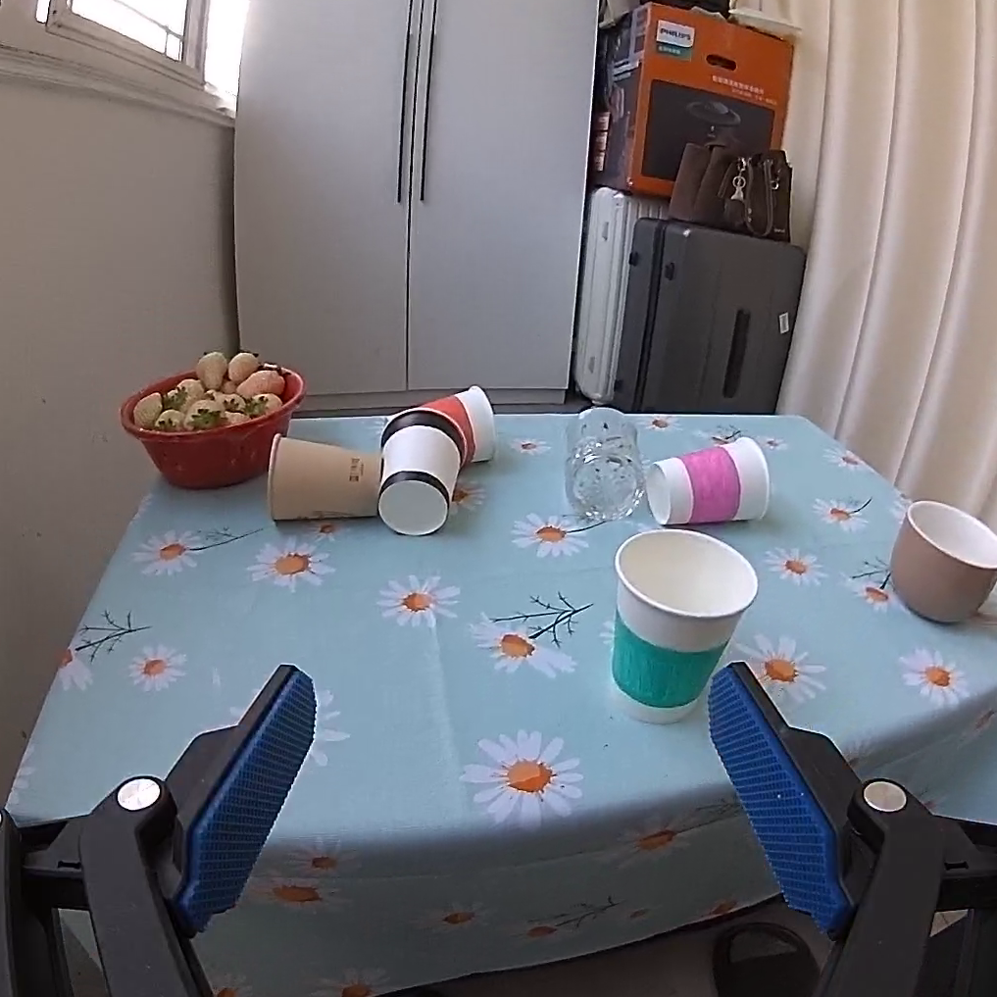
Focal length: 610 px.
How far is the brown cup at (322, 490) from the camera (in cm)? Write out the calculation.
Real span ≈ 5.8 cm
Edge pixels: (321, 518), (326, 444)
Span in pixels = √((326 − 321)² + (518 − 444)²) = 74 px
Distance from the camera = focal length × real span / span in pixels = 610 × 5.8 / 74 = 47.8 cm
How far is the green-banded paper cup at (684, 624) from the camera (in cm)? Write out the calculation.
Real span ≈ 10.5 cm
Edge pixels: (682, 716), (687, 530)
Span in pixels = √((687 − 682)² + (716 − 530)²) = 186 px
Distance from the camera = focal length × real span / span in pixels = 610 × 10.5 / 186 = 34.4 cm
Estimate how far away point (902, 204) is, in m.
0.955
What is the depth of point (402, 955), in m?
0.329
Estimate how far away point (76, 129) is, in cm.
58.9
